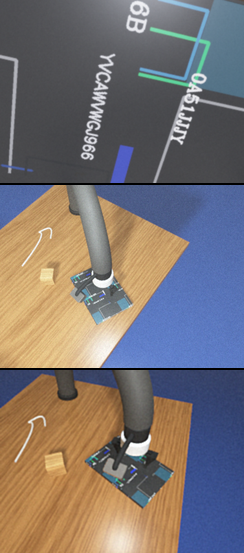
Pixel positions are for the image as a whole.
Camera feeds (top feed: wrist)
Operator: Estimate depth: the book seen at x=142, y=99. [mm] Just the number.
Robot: 119
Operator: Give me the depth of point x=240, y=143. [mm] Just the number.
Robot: 125
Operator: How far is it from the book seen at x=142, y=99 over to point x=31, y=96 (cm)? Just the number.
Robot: 4.1
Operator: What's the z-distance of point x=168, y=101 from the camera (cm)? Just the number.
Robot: 11.9
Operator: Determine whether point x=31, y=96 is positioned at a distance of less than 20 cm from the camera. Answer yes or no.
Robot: Yes.
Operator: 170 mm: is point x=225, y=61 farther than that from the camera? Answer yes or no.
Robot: No.
